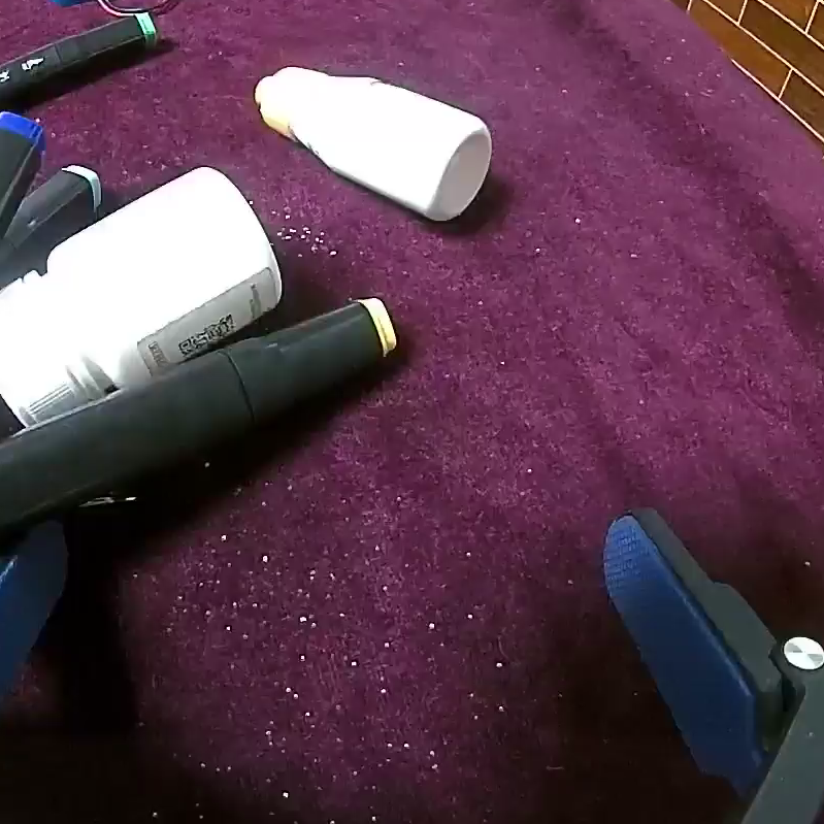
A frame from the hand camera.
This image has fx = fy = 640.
**Question:** Which direction, right or left, would the small white bottle at pixel column 377, row 144 need to go to end up on the other side of the white jar as seen by the camera? Format: JSON
**Answer:** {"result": "left"}

**Question:** Suppose the lens faces south horizontally: is the white jar more to the west or east of the image centre? Format: JSON
**Answer:** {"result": "east"}

